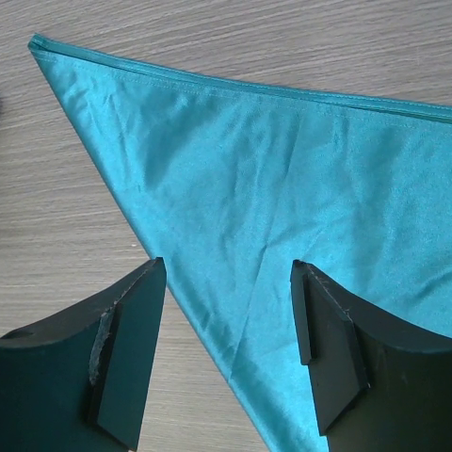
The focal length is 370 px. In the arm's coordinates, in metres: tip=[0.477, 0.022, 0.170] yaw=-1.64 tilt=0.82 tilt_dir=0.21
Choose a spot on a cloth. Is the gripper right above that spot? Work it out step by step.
Cloth: pixel (237, 179)
Where the gripper would land: (285, 230)
Error right in the image ≈ -0.039 m
Error up in the image ≈ 0.040 m
Image right, in the arm's axes = (cos(yaw), sin(yaw)) = (cos(-1.64), sin(-1.64)) = (-0.069, -0.998)
Image up, in the arm's axes = (-sin(yaw), cos(yaw)) = (0.998, -0.069)
Move = error right * image right + error up * image up = -0.039 * (-0.069, -0.998) + 0.040 * (0.998, -0.069) = (0.043, 0.036) m
Goal = tip + move = (0.477, 0.022) + (0.043, 0.036) = (0.520, 0.058) m
Length of the move = sqrt(0.043^2 + 0.036^2) = 0.056 m
Lined up (within 0.02 m)? 0.056 >= 0.02, so no
